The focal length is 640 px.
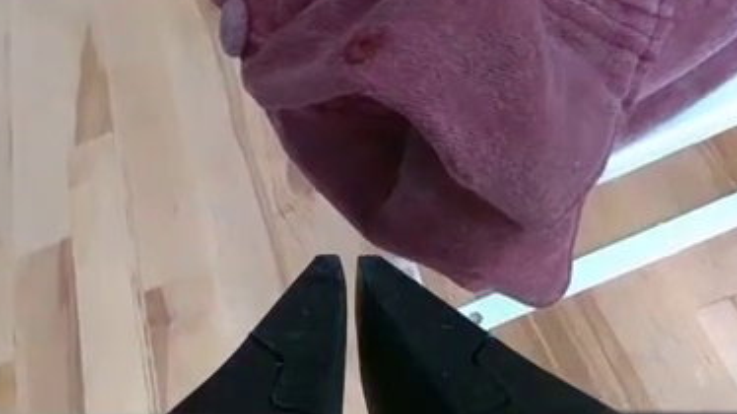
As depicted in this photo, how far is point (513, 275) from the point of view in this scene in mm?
172

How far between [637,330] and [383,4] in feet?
0.801

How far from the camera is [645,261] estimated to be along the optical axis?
326 millimetres

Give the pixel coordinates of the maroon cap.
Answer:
(542, 12)

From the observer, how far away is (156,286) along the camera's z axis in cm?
36.7

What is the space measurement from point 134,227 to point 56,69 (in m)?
0.170

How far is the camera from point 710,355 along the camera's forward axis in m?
0.304

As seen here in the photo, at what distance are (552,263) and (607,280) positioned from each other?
166mm

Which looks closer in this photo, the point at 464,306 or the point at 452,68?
the point at 452,68

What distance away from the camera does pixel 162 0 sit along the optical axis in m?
0.470

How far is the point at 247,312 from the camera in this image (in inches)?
13.81

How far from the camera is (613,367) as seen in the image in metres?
0.308

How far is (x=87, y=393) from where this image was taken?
347 mm

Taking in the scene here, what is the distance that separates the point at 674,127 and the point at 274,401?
0.180m

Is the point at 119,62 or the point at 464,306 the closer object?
the point at 464,306

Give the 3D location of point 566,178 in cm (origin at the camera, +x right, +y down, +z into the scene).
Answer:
(4.3, -0.7, 14.7)

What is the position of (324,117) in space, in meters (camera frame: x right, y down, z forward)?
(-0.014, -0.027, 0.191)

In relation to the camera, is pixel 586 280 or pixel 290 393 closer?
pixel 290 393
